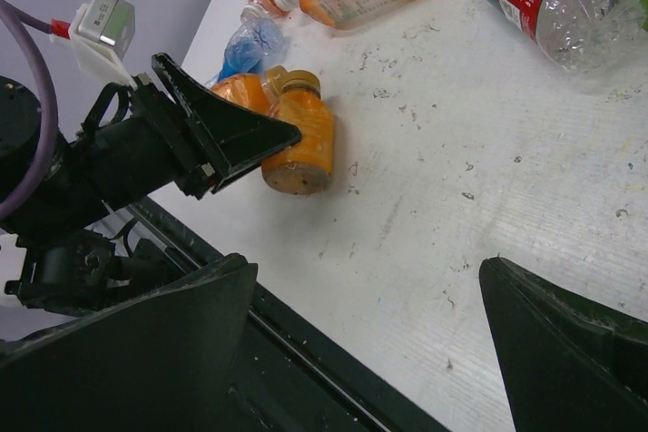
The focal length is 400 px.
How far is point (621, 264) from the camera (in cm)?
23.4
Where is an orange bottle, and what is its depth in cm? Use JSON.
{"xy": [298, 169], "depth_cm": 35.4}
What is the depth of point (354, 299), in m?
0.338
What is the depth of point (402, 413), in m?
0.288
